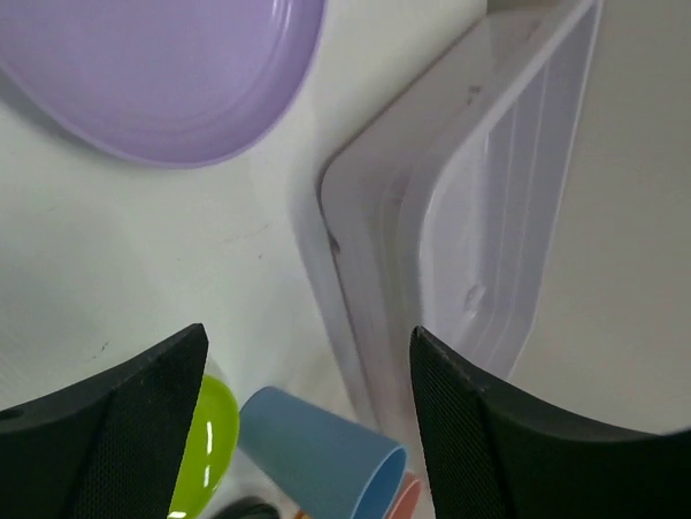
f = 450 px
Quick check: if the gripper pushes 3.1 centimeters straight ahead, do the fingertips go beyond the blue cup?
yes
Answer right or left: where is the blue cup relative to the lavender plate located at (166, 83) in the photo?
right
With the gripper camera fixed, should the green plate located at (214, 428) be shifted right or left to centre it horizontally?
right
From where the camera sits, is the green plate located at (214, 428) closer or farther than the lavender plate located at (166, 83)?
farther
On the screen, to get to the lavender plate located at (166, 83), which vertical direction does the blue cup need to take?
up
